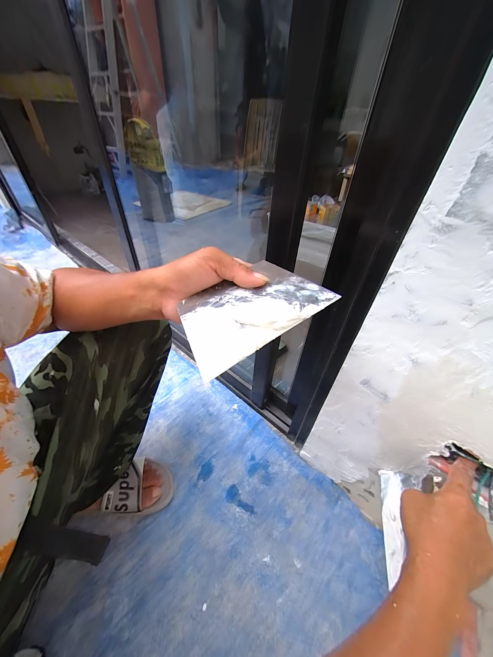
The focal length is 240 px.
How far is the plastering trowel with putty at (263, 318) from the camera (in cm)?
23.3
